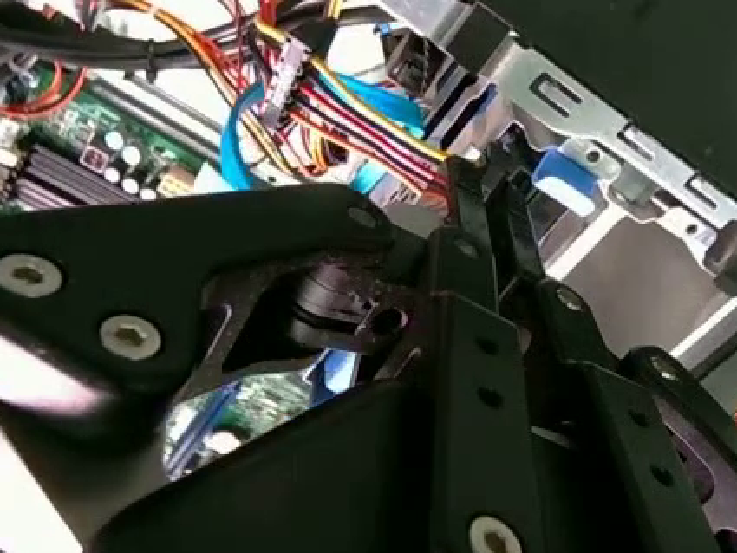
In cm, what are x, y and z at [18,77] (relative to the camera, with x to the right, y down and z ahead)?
(-15.3, -8.8, 31.0)

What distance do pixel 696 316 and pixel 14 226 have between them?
192 mm

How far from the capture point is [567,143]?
164mm

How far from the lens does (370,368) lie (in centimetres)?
11.6

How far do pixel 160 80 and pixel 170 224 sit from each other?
0.25 meters

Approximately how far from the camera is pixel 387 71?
282 mm

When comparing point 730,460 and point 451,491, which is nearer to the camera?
point 451,491

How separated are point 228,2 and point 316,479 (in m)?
0.25

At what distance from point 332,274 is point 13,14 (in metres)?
0.17

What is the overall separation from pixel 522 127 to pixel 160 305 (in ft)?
0.40

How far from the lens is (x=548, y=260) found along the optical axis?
19.2 centimetres

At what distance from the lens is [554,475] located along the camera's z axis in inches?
3.44

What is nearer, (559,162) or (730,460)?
(730,460)

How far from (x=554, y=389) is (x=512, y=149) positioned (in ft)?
0.29

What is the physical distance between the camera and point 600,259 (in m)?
0.29

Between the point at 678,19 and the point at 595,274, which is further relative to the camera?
the point at 595,274

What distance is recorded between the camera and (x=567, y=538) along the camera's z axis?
79mm

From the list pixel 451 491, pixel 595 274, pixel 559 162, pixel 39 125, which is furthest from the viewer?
pixel 39 125

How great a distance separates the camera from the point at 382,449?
0.263ft

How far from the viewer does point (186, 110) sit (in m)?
0.33

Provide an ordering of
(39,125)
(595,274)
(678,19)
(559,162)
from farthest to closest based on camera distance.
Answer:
(39,125) > (595,274) > (559,162) > (678,19)

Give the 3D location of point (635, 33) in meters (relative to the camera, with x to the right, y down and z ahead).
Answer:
(0.055, -0.050, 0.135)

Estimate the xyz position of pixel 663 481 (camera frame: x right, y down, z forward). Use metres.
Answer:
(0.037, 0.026, 0.084)
